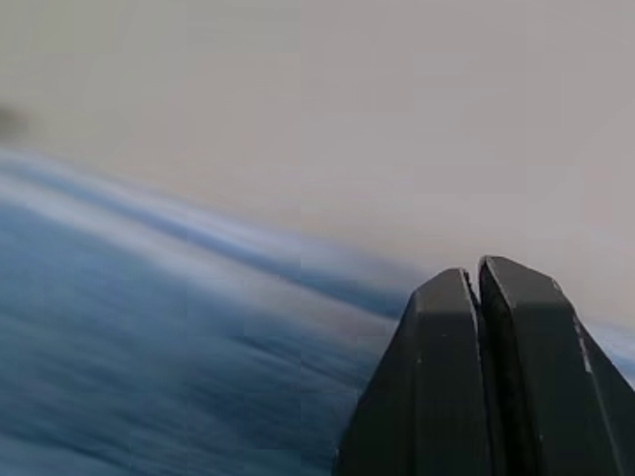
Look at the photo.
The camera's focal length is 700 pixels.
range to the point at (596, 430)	0.061 m
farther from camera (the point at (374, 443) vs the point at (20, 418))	the point at (20, 418)
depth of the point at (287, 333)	0.096 m
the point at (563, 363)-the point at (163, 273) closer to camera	the point at (563, 363)
